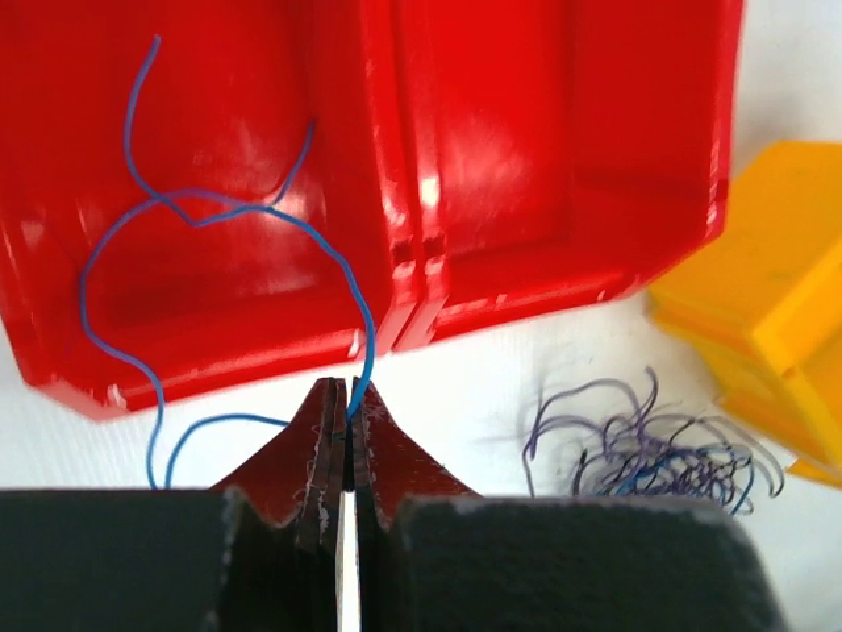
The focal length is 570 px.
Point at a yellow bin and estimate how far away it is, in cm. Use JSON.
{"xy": [784, 302], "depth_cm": 22.7}
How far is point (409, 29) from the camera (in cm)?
15.2
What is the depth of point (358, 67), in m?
0.159
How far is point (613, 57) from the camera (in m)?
0.227
